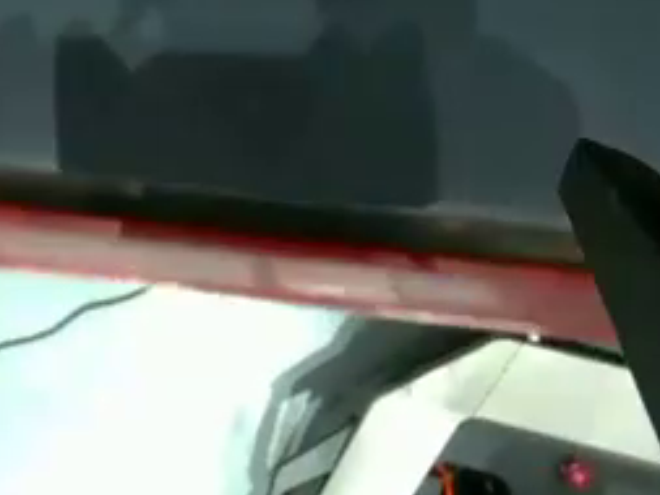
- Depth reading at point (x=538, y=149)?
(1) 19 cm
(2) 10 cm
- 1
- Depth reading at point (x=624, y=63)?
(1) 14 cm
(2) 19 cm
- 2
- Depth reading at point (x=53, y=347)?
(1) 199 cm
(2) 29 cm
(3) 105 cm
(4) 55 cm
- 3
